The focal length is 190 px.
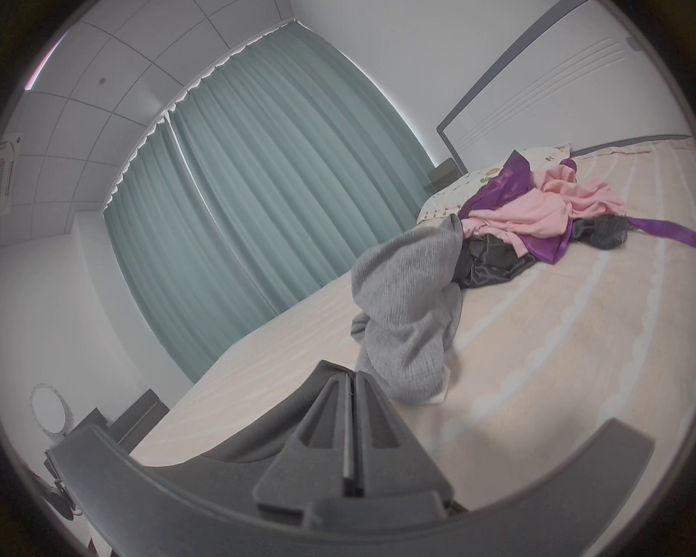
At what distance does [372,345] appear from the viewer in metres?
0.175

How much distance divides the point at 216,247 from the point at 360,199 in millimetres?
1247

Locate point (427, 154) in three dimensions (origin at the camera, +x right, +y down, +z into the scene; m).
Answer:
(0.636, -0.984, 1.264)

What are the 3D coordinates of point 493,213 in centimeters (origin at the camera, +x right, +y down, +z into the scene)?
(21.8, -9.7, 22.9)

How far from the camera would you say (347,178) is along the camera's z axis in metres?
1.293

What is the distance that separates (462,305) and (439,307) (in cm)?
5.5

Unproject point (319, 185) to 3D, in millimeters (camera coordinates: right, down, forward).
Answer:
(-205, -688, 1296)

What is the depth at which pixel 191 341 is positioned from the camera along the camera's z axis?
1.584 metres

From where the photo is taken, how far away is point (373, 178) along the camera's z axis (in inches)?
51.32

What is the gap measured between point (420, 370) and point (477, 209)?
27.4cm

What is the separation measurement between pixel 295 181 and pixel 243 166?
0.468 m

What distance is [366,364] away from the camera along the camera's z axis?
0.188 metres

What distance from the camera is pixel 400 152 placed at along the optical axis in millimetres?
1269

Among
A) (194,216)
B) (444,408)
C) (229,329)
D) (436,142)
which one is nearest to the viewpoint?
(444,408)

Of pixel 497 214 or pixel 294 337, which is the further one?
pixel 294 337

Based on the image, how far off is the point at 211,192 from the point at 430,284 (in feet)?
5.848

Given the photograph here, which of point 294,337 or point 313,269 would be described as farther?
point 313,269

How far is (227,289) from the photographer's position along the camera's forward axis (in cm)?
146.2

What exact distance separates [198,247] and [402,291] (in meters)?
1.837

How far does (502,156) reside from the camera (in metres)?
0.638

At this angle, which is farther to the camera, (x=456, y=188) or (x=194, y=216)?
(x=194, y=216)

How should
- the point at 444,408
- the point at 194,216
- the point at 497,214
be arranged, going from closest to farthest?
the point at 444,408
the point at 497,214
the point at 194,216

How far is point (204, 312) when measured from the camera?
1511 mm
